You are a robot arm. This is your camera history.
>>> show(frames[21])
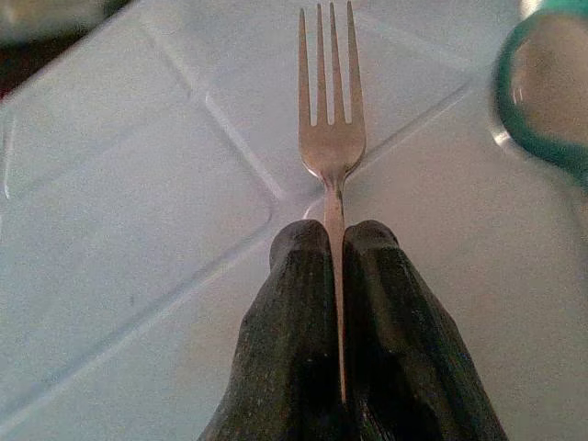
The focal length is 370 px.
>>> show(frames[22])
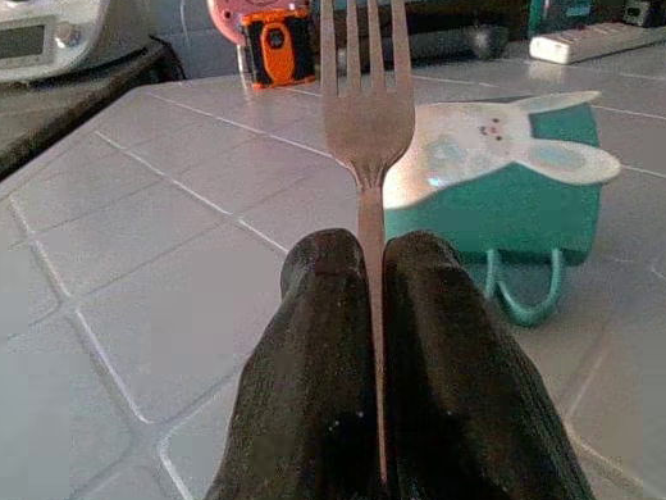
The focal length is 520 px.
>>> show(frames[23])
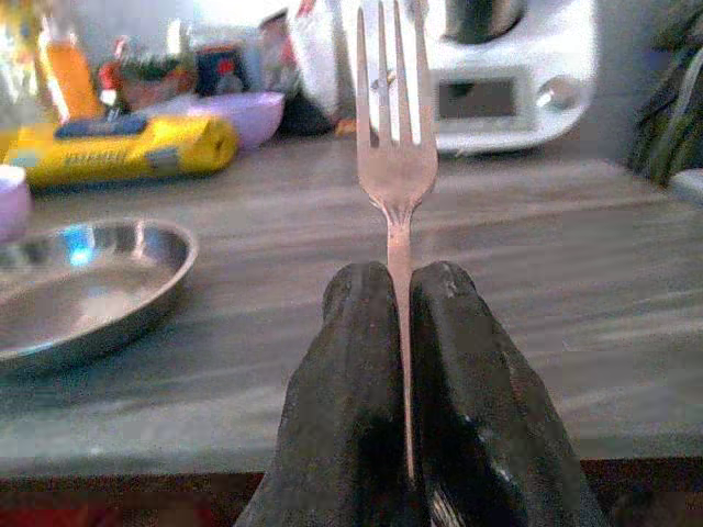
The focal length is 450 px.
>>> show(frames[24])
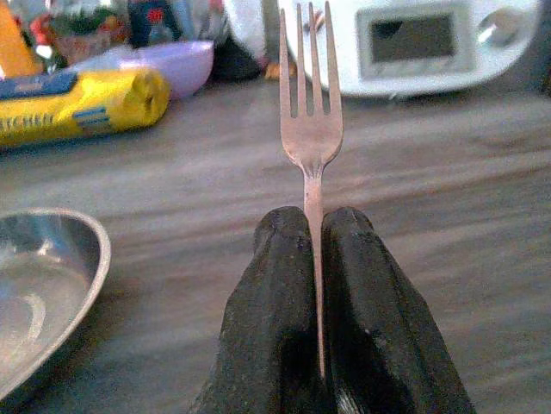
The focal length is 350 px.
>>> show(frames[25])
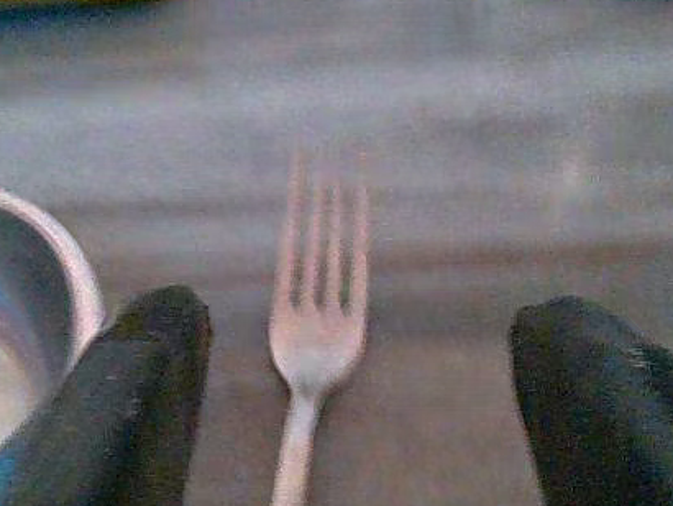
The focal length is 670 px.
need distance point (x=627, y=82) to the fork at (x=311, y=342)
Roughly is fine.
roughly 179 mm
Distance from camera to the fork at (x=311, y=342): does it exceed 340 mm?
no
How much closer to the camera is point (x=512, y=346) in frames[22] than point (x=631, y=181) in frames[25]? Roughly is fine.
142 mm
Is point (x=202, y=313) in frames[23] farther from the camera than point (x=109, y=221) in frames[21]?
yes
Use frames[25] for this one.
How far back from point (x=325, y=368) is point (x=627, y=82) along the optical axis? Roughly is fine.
roughly 112 mm
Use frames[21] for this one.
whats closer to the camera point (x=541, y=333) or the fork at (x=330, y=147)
point (x=541, y=333)
